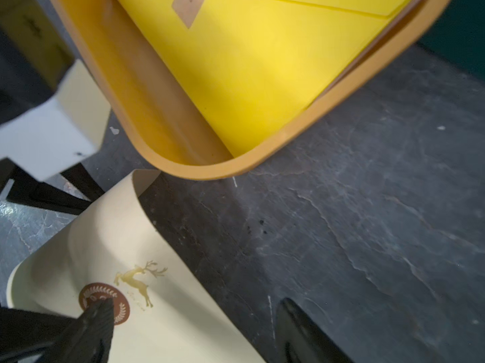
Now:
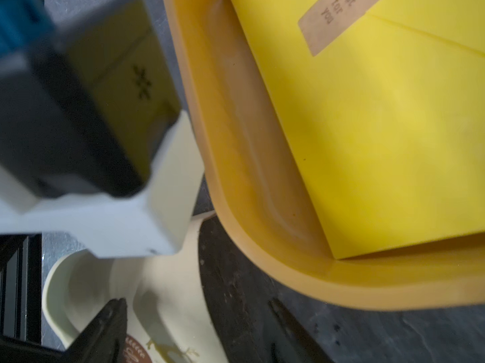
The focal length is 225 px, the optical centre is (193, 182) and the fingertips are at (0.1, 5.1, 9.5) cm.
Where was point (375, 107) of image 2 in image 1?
[235, 52]
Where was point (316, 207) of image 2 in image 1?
[222, 140]
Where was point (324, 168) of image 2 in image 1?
[219, 109]
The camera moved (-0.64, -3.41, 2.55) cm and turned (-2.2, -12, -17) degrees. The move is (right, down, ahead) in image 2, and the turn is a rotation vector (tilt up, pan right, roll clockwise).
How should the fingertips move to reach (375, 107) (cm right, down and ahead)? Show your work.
Same point in image 1: (235, 52)
Lens distortion: small, but non-square pixels can throw off triangulation
Depth by eye ≈ 10.1 cm
Right of the camera ≈ 8.2 cm
Down from the camera ≈ -3.1 cm
Offset = (right, down, depth) - fingertips = (8.2, -3.1, 10.1) - (0.1, 5.1, 9.5) = (8.1, -8.2, 0.6) cm
Would closing now pinch that exact spot? no
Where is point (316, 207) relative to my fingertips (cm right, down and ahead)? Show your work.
Same point in image 1: (222, 140)
Lens distortion: small, but non-square pixels can throw off triangulation
Depth by eye ≈ 12.3 cm
Right of the camera = (x - centre x) × depth / focal length = (316 - 193) × 12.3 / 225 = 6.7 cm
Down from the camera = (y - centre y) × depth / focal length = (207 - 182) × 12.3 / 225 = 1.4 cm
Offset = (right, down, depth) - fingertips = (6.7, 1.4, 12.3) - (0.1, 5.1, 9.5) = (6.6, -3.7, 2.8) cm
Would closing now pinch that exact spot? no
